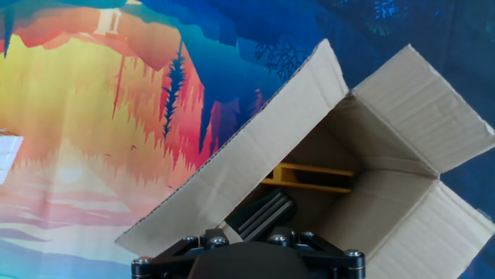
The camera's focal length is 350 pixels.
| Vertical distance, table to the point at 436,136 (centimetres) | 16 |
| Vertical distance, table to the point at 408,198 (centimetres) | 13 |
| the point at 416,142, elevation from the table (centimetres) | 14 |
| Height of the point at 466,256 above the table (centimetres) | 17 |
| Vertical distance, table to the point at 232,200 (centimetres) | 15 |
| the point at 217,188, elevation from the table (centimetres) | 16 |
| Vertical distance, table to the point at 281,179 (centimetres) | 2 |
